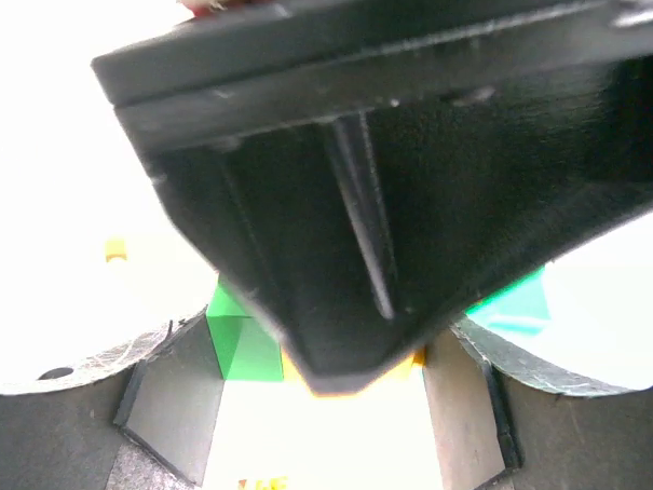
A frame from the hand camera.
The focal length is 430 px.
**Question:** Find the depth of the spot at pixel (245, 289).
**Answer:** 7.2cm.

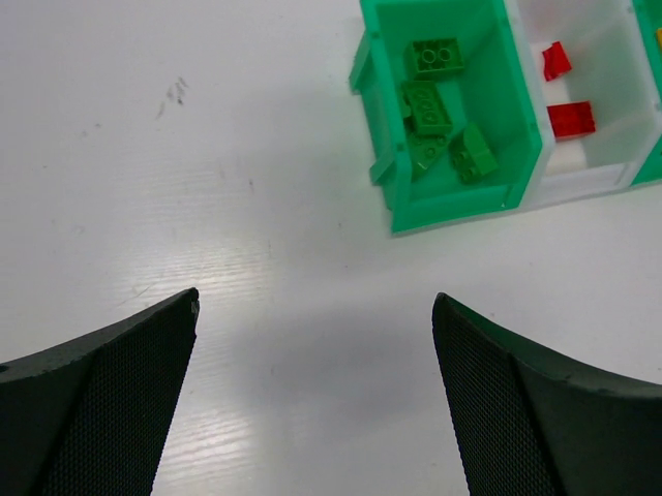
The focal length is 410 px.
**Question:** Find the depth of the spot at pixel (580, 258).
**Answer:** 39.7cm.

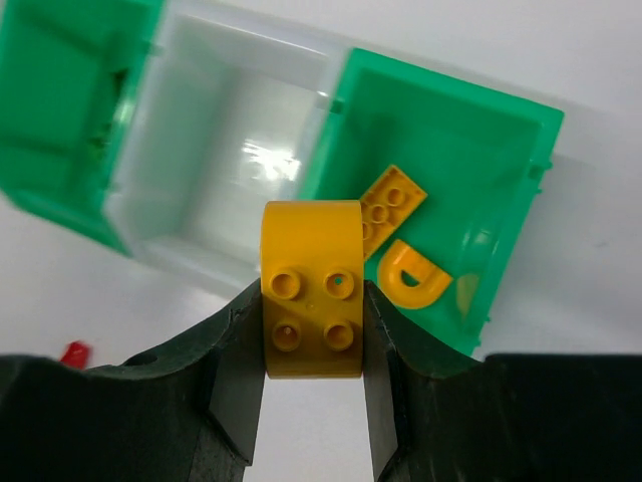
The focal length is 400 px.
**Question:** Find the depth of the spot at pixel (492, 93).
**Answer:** 20.7cm.

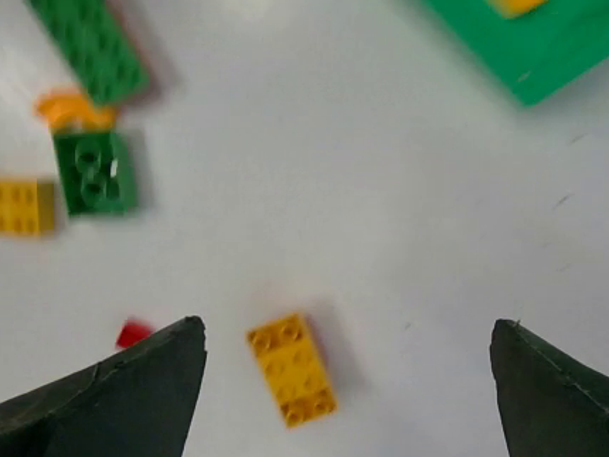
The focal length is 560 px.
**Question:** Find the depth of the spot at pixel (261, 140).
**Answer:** 33.1cm.

